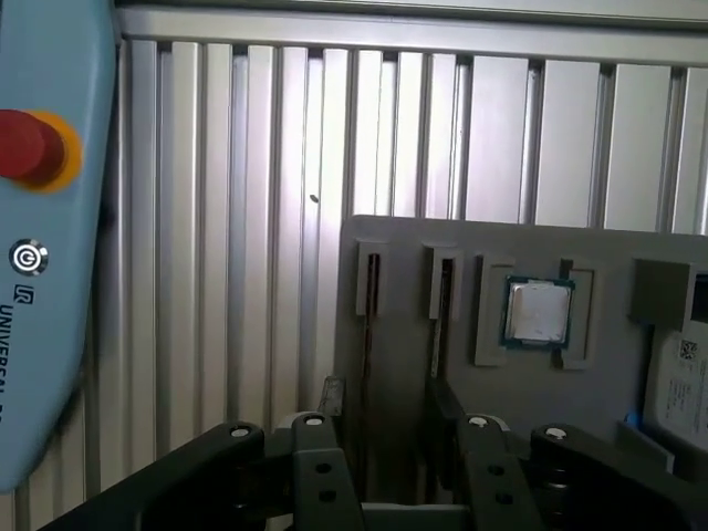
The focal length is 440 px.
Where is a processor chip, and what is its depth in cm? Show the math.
Location: (537, 313)
Edges: (535, 344), (541, 279)
Size in pixels = √((541 − 535)² + (344 − 279)²) = 65 px
Real size ≈ 3.4 cm
Distance = focal length × real size ÷ size in pixels = 440 × 3.4 ÷ 65 = 23.0 cm
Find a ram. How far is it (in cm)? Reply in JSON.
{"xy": [373, 288], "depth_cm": 21.7}
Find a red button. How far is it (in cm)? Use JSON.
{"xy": [33, 149], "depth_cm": 18.0}
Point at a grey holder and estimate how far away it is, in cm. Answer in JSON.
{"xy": [404, 237], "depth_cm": 23.1}
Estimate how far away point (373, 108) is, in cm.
23.3
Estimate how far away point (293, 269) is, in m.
0.24
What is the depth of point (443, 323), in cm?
22.9
